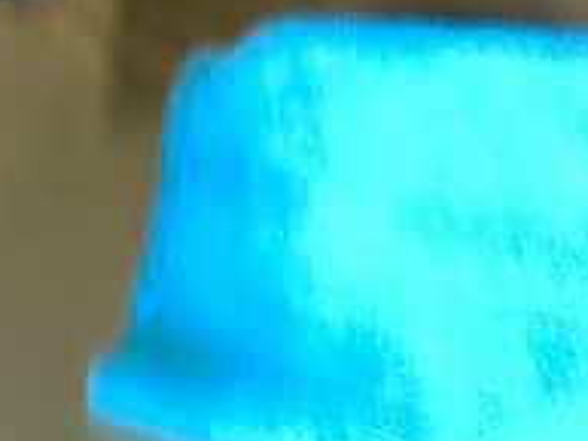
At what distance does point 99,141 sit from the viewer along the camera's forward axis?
1.193 ft

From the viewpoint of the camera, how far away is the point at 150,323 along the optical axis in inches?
11.29

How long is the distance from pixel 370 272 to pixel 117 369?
0.077 m

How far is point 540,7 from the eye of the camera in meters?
0.292

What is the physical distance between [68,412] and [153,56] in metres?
0.126

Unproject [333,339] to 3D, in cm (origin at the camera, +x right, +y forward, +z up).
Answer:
(1.0, 25.8, -3.0)

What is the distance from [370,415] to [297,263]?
45mm

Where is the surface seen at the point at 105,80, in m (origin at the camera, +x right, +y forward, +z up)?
(-0.070, 0.369, 0.053)

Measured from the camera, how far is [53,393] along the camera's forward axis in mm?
347

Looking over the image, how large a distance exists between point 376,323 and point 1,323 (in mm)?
169

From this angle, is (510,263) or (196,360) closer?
(510,263)

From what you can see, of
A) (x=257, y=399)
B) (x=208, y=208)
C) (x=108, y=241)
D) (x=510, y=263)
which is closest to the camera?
(x=510, y=263)

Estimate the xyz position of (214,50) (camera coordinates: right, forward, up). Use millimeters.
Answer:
(-28, 348, 61)

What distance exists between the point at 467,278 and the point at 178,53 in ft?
0.519

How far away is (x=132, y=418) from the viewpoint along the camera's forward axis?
276 mm

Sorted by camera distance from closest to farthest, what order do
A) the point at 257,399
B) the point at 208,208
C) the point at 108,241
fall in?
the point at 257,399
the point at 208,208
the point at 108,241

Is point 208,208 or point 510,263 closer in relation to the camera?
point 510,263

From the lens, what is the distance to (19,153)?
1.248 feet

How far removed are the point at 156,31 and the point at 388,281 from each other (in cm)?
15.6

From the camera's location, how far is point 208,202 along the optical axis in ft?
0.937

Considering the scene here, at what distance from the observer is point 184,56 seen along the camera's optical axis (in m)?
0.354

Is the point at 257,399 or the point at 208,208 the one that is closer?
the point at 257,399

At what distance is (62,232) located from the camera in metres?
0.362
